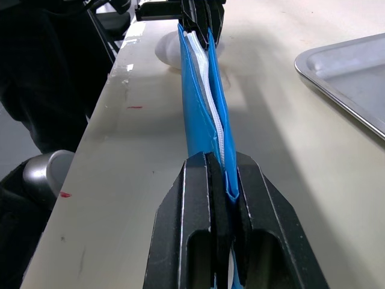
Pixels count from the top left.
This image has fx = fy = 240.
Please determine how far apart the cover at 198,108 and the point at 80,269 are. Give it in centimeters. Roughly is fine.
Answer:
Roughly 11 centimeters
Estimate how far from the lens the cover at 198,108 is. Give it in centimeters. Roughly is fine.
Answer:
Roughly 11 centimeters
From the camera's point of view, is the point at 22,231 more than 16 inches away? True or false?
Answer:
False
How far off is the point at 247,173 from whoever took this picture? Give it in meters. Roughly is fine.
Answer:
Roughly 0.07 meters
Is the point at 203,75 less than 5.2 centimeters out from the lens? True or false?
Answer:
False
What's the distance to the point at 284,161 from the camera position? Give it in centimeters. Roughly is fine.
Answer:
Roughly 17 centimeters
